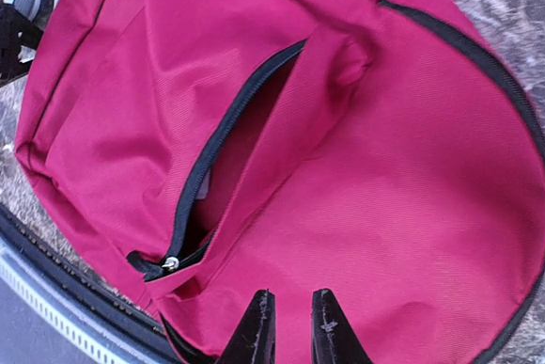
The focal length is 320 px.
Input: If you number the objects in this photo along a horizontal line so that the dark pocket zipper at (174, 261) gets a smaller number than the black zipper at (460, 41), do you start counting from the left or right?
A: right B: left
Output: B
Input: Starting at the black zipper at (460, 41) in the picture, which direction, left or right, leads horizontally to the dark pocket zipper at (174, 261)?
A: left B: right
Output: A
